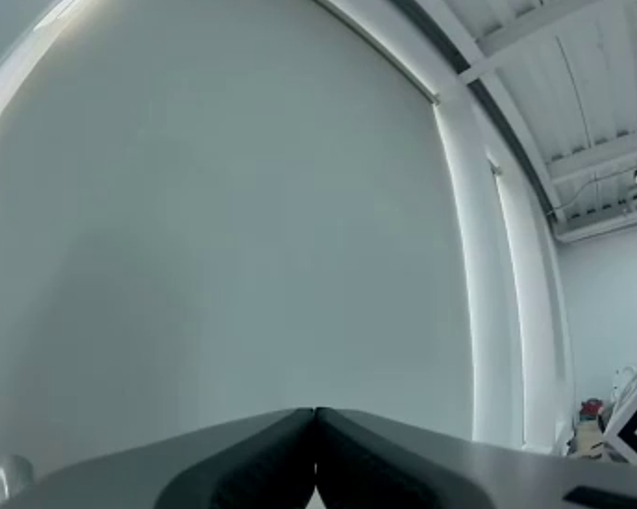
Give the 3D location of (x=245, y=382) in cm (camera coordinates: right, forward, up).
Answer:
(-12.9, 45.3, -22.5)

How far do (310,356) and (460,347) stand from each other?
77.5 cm

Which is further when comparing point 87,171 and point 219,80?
point 219,80

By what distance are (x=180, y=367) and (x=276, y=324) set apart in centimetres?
19.8

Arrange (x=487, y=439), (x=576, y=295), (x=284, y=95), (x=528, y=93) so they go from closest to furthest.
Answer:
(x=284, y=95) → (x=487, y=439) → (x=528, y=93) → (x=576, y=295)

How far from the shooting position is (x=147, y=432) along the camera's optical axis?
32.8 cm

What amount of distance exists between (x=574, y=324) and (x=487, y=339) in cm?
357.7

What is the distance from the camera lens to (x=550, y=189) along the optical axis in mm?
2657

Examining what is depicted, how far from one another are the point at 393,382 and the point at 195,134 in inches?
30.69

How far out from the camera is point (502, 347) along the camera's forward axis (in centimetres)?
105.6

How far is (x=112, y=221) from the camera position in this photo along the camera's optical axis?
392 mm

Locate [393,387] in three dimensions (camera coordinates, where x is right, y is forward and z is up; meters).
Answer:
(0.207, 0.700, -0.364)

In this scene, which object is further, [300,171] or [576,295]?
[576,295]

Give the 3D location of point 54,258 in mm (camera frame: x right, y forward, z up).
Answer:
(-389, 322, 2)

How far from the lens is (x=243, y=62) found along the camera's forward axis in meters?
0.683

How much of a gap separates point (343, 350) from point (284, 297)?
195 mm

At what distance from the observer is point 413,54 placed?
1362 mm

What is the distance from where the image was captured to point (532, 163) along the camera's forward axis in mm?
2321

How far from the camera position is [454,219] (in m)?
1.298

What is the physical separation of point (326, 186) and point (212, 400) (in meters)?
0.579

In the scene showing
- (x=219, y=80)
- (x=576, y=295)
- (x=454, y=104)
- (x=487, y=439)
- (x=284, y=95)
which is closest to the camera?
(x=219, y=80)

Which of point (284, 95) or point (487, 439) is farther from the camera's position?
point (487, 439)

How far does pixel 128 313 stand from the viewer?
0.371m
